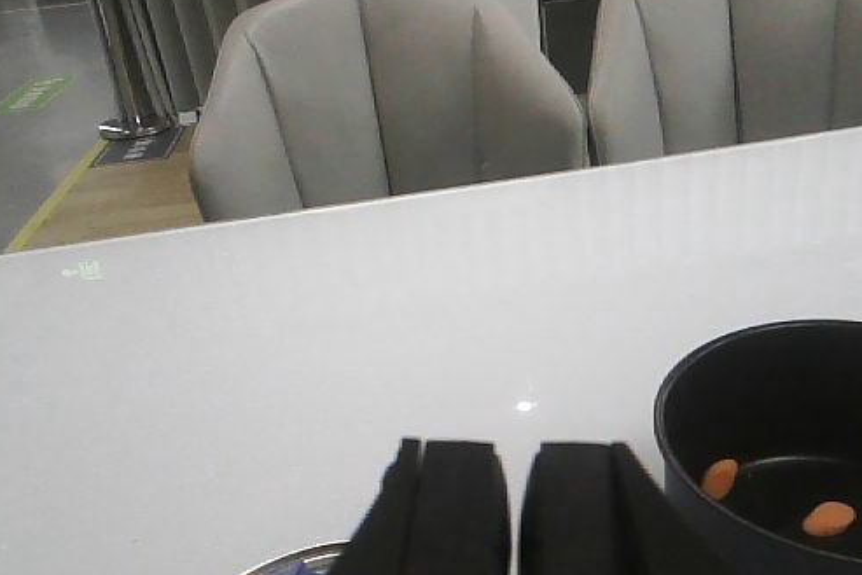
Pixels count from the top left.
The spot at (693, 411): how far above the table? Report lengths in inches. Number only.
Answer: 2.4
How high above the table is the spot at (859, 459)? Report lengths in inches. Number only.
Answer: 0.7
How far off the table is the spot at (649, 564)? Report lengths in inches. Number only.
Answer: 10.4
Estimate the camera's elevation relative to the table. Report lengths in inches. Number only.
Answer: 12.9
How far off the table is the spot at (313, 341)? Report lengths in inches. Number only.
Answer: 0.0
